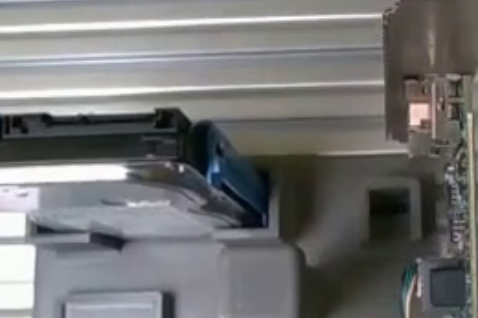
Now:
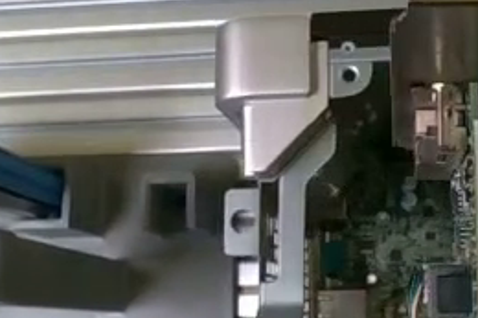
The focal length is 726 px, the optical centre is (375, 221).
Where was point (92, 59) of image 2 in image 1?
[268, 52]
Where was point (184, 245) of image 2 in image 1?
[386, 255]
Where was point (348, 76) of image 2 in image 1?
out of view
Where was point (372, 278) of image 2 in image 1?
out of view
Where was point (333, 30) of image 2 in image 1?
out of view
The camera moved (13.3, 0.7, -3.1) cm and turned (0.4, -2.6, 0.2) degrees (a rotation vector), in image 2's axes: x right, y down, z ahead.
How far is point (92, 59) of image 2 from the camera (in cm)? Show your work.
Match in image 1: (268, 52)
Lens distortion: small
Corrected for the turn = (268, 52) rotated by (-0.4, 2.6, -0.2) degrees = (301, 59)
Disparity in x = 301 - 92 = 209 px
Pixels from centre = 301 - 375 = -74 px
Depth = (focal length * move right - pixels from centre * move ahead) / disparity = (726 * 13.3 - (-74) * (-3.1)) / 209 = (9655.8 - 229.4) / 209 = 9426.4 / 209 = 45.1 cm
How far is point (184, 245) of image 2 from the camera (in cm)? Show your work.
Match in image 1: (386, 255)
Lens distortion: small
Corrected for the turn = (386, 255) rotated by (-0.4, 2.6, -0.2) degrees = (419, 260)
Disparity in x = 419 - 184 = 235 px
Pixels from centre = 419 - 375 = 44 px
Depth = (focal length * move right - pixels from centre * move ahead) / disparity = (726 * 13.3 - 44 * (-3.1)) / 235 = (9655.8 - (-136.4)) / 235 = 9792.2 / 235 = 41.7 cm
